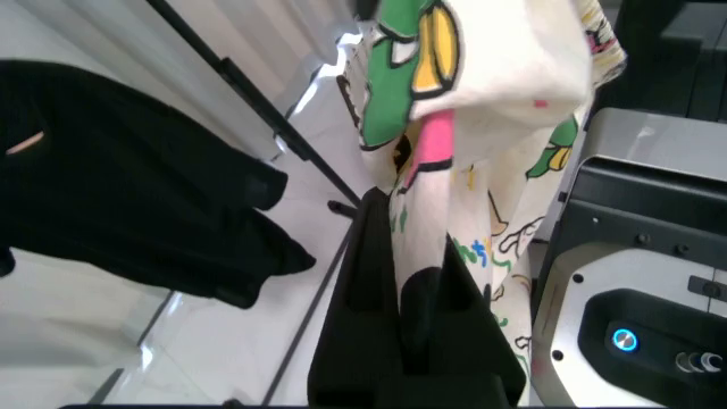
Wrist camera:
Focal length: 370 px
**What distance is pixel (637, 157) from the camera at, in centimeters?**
29.4

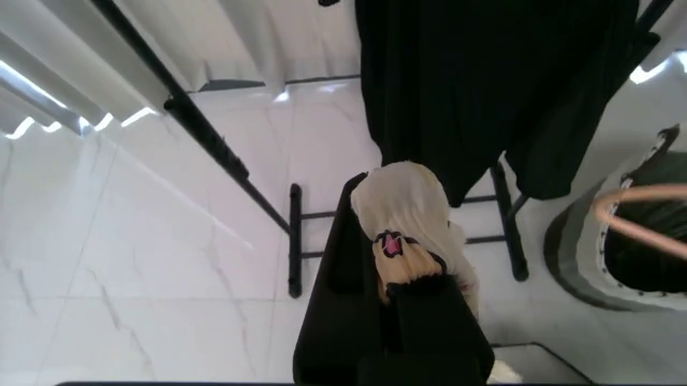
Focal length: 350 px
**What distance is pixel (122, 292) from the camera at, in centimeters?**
124.2

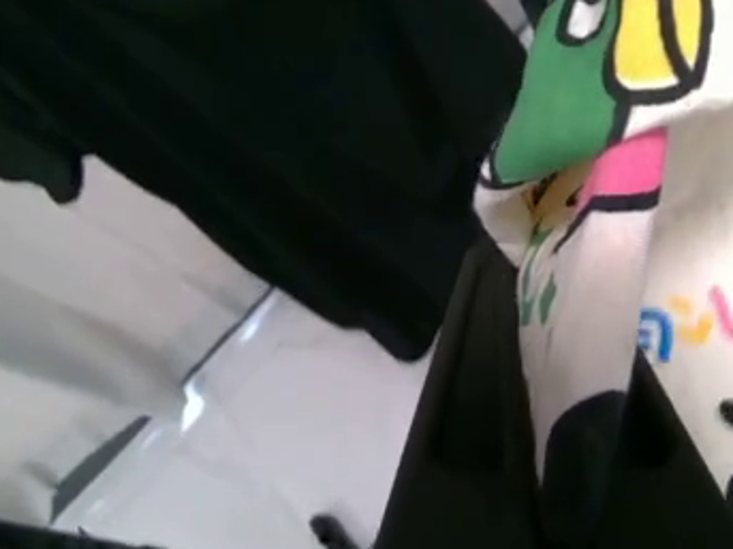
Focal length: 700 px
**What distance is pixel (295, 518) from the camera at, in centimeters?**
131.8

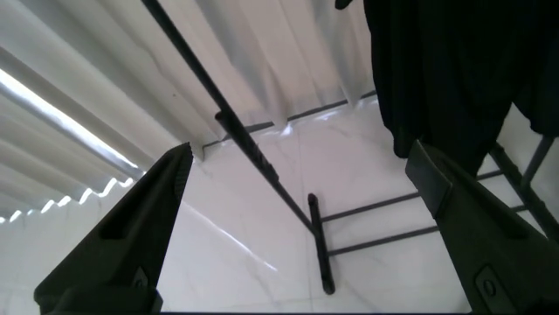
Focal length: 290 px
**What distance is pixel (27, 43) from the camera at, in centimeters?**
107.7

